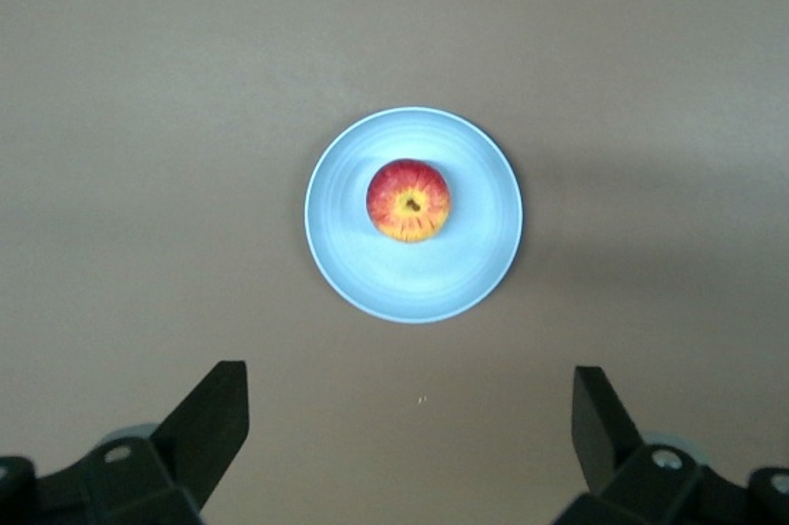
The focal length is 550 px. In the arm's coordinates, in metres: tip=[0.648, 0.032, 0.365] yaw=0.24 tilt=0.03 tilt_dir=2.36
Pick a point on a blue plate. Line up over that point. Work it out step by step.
Blue plate: at (423, 282)
Where the gripper would land: (442, 231)
Error right in the image ≈ -0.018 m
Error up in the image ≈ -0.049 m
Image right, in the arm's axes = (cos(yaw), sin(yaw)) = (cos(0.24), sin(0.24)) = (0.971, 0.238)
Image up, in the arm's axes = (-sin(yaw), cos(yaw)) = (-0.238, 0.971)
Move = error right · image right + error up · image up = -0.018 · (0.971, 0.238) + (-0.049) · (-0.238, 0.971) = (-0.006, -0.052) m
Goal = tip + move = (0.648, 0.032) + (-0.006, -0.052) = (0.642, -0.020) m
Distance to move = √((-0.006)² + (-0.052)²) = 0.052 m
Lined up already (within 0.02 m)? 0.052 ≥ 0.02, so no
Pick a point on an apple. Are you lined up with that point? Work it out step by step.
Apple: at (408, 197)
Where the gripper would land: (442, 231)
Error right in the image ≈ -0.027 m
Error up in the image ≈ 0.037 m
Image right, in the arm's axes = (cos(yaw), sin(yaw)) = (cos(0.24), sin(0.24)) = (0.971, 0.238)
Image up, in the arm's axes = (-sin(yaw), cos(yaw)) = (-0.238, 0.971)
Move = error right · image right + error up · image up = -0.027 · (0.971, 0.238) + 0.037 · (-0.238, 0.971) = (-0.035, 0.030) m
Goal = tip + move = (0.648, 0.032) + (-0.035, 0.030) = (0.613, 0.062) m
Distance to move = √((-0.035)² + 0.030²) = 0.046 m
Lined up (within 0.02 m)? 0.046 ≥ 0.02, so no
